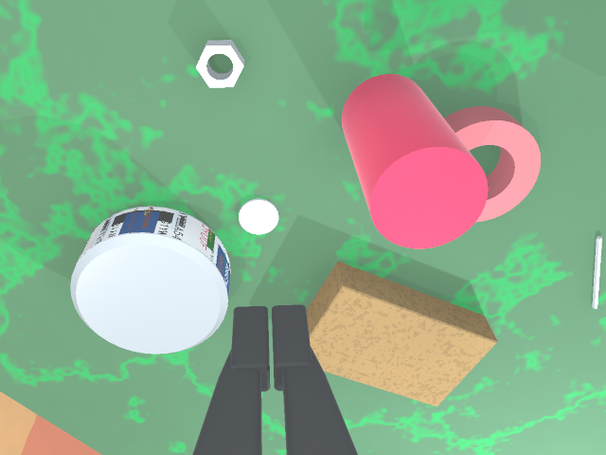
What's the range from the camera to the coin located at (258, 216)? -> approximately 0.300 meters
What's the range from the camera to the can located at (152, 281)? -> approximately 0.278 meters
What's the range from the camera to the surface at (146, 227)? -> approximately 0.271 meters
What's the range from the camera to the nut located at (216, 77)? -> approximately 0.251 meters
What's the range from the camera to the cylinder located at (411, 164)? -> approximately 0.194 meters
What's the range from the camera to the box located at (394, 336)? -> approximately 0.324 meters
